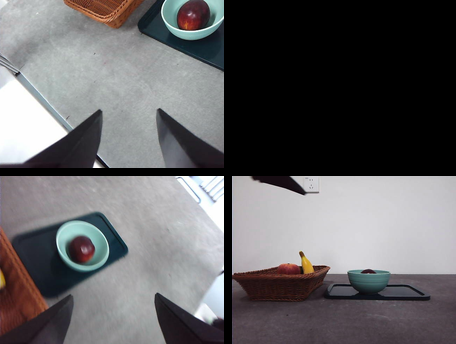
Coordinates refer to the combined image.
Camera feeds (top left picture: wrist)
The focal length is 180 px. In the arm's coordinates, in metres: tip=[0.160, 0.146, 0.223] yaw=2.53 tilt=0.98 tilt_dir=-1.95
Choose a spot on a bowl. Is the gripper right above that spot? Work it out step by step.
Bowl: at (173, 6)
Spot straight below the gripper: (168, 156)
Error right in the image ≈ 0.048 m
Error up in the image ≈ 0.284 m
Image right, in the arm's axes = (cos(yaw), sin(yaw)) = (cos(2.53), sin(2.53)) = (-0.819, 0.574)
Image up, in the arm's axes = (-sin(yaw), cos(yaw)) = (-0.574, -0.819)
Move = error right × image right + error up × image up = 0.048 × (-0.819, 0.574) + 0.284 × (-0.574, -0.819) = (-0.202, -0.205) m
Target = tip + move = (0.160, 0.146) + (-0.202, -0.205) = (-0.042, -0.059) m
Length of the move = √((-0.202)² + (-0.205)²) = 0.288 m
Lined up (within 0.02 m)? 0.288 ≥ 0.02, so no
